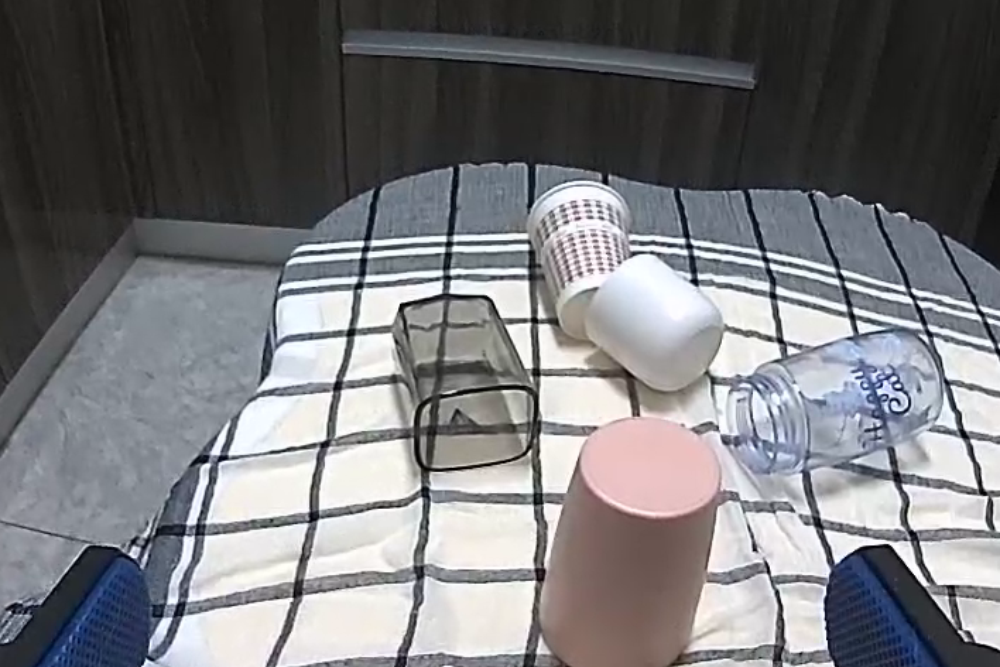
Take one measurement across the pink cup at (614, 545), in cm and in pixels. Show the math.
Actual size ≈ 6.4 cm
Edge pixels: (555, 531), (706, 568)
Size in the image = √((706 - 555)² + (568 - 531)²) = 155 px
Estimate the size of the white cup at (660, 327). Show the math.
Actual size ≈ 8.3 cm
Edge pixels: (602, 281), (708, 365)
Size in the image = √((708 - 602)² + (365 - 281)²) = 135 px
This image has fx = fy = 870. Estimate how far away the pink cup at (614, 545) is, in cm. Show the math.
Depth = focal length × actual size / size in the image = 870 × 6.4 / 155 = 35.9 cm
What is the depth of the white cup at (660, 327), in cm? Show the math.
Depth = focal length × actual size / size in the image = 870 × 8.3 / 135 = 53.5 cm
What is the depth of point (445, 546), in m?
0.431
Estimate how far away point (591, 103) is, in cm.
122.1
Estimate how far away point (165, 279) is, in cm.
144.3
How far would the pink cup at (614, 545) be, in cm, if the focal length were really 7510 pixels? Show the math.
Depth = focal length × actual size / size in the image = 7510 × 6.4 / 155 = 310.1 cm
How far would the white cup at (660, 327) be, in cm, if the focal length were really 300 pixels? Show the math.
Depth = focal length × actual size / size in the image = 300 × 8.3 / 135 = 18.4 cm
